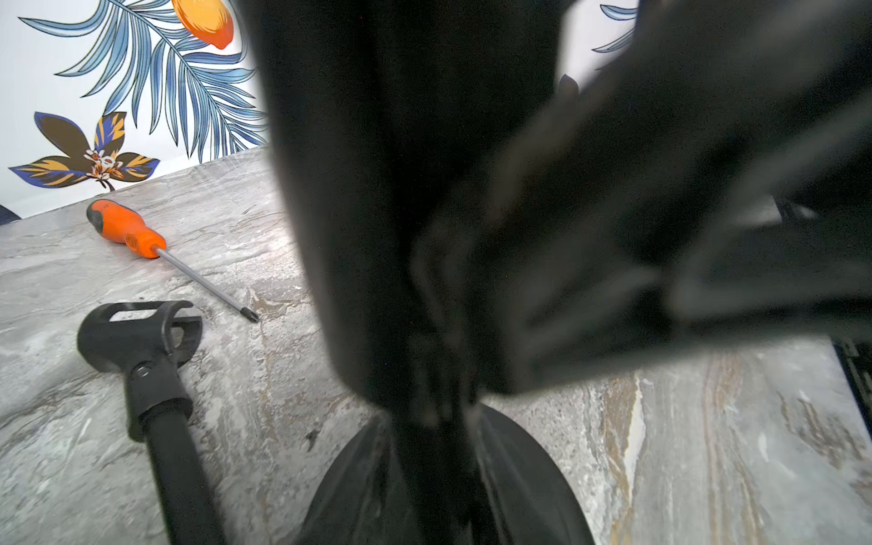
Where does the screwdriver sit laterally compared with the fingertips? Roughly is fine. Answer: Left: 286 mm.
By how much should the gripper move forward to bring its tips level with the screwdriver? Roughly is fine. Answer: ~200 mm.
